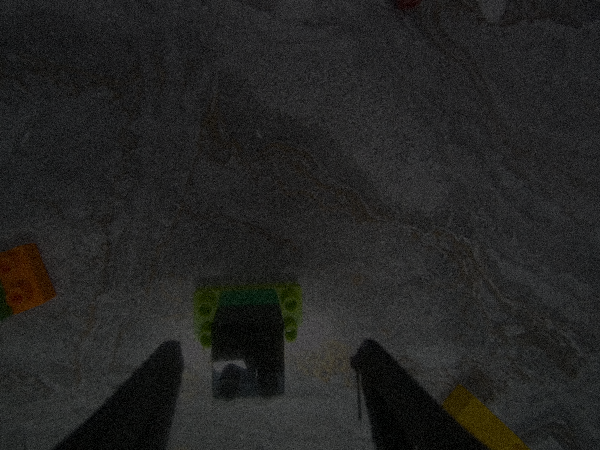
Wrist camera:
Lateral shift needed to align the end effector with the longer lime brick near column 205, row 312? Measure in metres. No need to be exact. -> Left: 0.04 meters
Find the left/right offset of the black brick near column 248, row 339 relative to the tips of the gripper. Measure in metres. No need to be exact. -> Left: 0.01 meters
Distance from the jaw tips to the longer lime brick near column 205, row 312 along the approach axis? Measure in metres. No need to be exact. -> 0.04 meters
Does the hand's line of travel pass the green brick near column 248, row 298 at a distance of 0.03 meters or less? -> Yep
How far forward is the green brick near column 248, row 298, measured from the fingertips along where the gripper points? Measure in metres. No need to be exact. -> 0.04 meters
